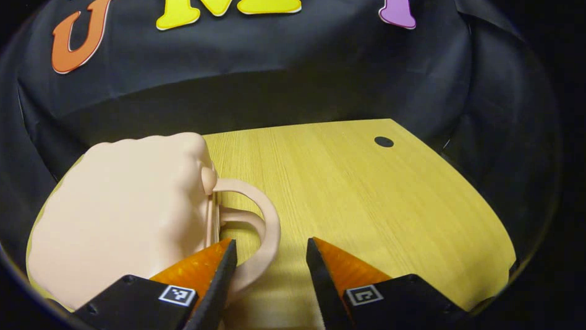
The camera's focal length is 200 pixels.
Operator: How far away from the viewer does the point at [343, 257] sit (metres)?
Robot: Depth: 0.114 m.
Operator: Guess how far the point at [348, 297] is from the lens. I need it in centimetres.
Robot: Approximately 6.7 cm.
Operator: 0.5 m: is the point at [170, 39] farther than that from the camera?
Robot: No.
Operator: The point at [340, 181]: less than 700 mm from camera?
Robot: Yes.
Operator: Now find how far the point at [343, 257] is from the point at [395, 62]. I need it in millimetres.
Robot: I get 568 mm.
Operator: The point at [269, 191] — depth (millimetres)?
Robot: 325 mm.
